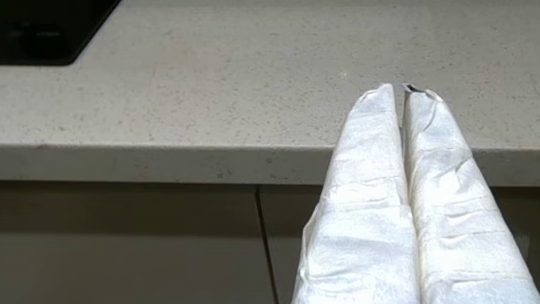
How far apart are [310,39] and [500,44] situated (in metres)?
0.16

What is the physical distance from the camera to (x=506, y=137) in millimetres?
347

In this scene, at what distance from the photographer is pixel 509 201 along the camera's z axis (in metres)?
0.37

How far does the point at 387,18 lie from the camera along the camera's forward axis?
1.536 feet

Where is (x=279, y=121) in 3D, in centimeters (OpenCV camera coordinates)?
(0.8, -2.2, 39.0)

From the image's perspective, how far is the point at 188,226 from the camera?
1.476ft

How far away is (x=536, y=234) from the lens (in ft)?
1.26

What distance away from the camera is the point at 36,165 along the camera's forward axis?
40.9cm

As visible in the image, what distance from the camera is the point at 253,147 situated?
14.73 inches

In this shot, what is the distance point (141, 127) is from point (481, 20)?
301 mm

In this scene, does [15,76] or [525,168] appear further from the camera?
[15,76]

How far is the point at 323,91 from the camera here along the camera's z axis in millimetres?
409

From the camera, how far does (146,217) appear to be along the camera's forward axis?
0.45m

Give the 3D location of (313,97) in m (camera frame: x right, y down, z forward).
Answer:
(0.034, -0.042, 0.406)

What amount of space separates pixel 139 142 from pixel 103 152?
2.7 cm

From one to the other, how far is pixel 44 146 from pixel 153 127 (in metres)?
0.07

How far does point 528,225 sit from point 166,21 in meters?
0.36

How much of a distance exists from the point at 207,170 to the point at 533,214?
243 millimetres

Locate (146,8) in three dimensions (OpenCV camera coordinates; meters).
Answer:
(-0.117, -0.139, 0.530)
